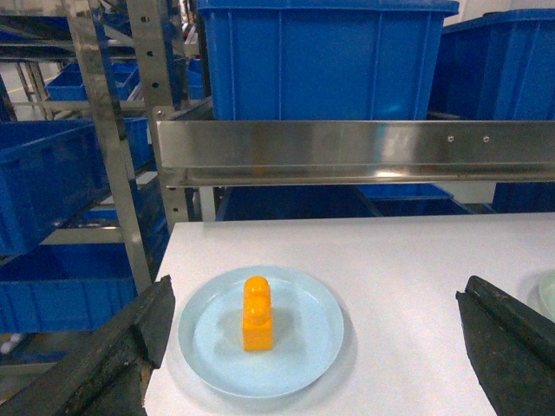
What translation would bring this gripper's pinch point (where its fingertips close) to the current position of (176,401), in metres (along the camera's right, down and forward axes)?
(-0.109, 0.150, 0.224)

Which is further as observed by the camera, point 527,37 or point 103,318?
point 103,318

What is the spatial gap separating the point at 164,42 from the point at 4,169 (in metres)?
0.309

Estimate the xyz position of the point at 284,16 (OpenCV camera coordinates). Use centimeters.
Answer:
(0.0, -26.4, 45.5)

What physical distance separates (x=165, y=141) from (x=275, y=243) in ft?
0.729

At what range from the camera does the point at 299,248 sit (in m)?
0.537

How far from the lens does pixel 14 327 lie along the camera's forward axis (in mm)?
958

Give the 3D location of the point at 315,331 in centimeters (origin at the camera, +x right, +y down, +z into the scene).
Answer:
(3.4, 13.1, 39.7)

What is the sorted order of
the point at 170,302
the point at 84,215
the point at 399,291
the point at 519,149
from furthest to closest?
the point at 84,215 > the point at 519,149 > the point at 399,291 > the point at 170,302

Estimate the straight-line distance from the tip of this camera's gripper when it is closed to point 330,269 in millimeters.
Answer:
399

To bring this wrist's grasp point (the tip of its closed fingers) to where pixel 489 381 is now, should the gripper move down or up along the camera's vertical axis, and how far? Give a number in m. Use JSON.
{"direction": "down", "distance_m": 0.020}

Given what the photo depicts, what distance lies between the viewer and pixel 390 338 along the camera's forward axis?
1.281 feet

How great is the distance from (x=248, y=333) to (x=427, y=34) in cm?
45.0

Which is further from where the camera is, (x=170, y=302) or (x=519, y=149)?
(x=519, y=149)

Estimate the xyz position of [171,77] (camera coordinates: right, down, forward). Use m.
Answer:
(-0.194, -0.239, 0.596)

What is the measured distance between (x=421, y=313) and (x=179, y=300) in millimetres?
297

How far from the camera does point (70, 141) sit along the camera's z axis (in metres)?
0.698

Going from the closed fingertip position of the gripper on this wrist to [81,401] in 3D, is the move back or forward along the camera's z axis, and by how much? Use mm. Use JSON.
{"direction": "back", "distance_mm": 37}

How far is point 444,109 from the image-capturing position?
2.223 feet

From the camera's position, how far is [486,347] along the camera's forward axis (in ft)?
0.295

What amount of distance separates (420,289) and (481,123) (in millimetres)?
266

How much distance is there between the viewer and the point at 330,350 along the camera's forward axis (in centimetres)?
36.8

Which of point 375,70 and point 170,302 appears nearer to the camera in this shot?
point 170,302

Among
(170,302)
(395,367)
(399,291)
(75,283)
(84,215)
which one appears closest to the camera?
(170,302)

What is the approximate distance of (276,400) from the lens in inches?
12.81

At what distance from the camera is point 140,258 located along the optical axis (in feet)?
2.456

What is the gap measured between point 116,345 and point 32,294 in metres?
1.077
